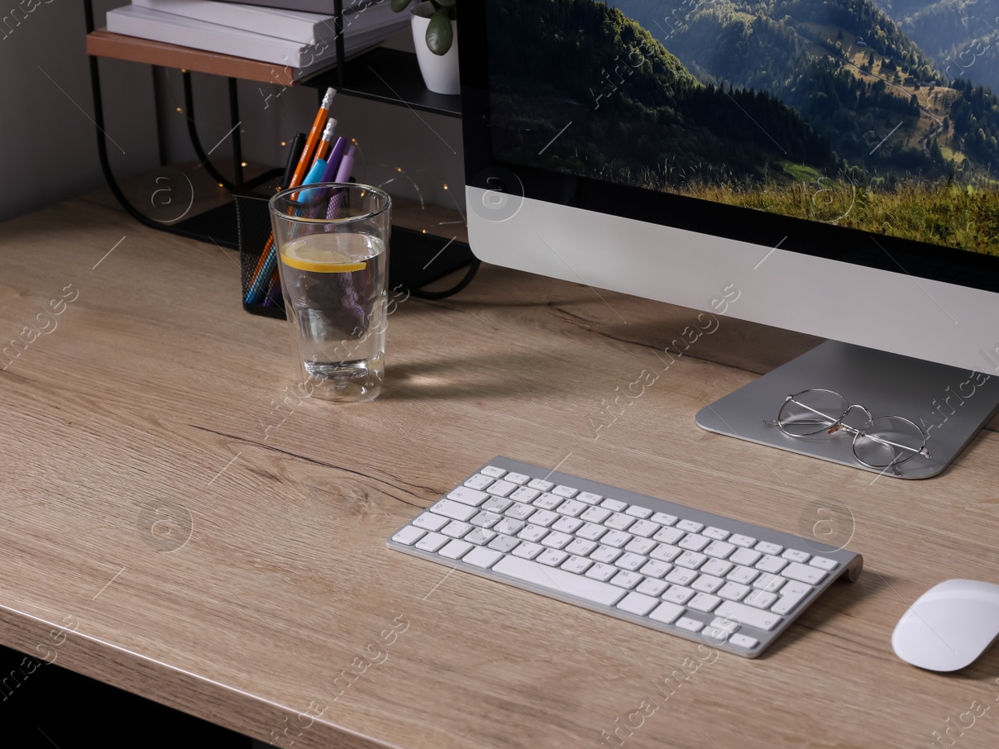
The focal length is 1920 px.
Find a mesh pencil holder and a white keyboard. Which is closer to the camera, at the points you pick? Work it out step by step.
Mesh pencil holder: pixel (257, 250), depth ≈ 138.5 cm
White keyboard: pixel (628, 556), depth ≈ 109.2 cm
Depths: 109.2 < 138.5
Closer to the camera: white keyboard
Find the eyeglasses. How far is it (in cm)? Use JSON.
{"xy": [868, 432], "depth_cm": 123.1}
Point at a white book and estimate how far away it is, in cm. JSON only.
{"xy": [231, 40], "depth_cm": 142.5}
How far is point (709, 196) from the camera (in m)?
1.24
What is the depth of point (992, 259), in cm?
115.4
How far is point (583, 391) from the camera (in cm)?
129.3
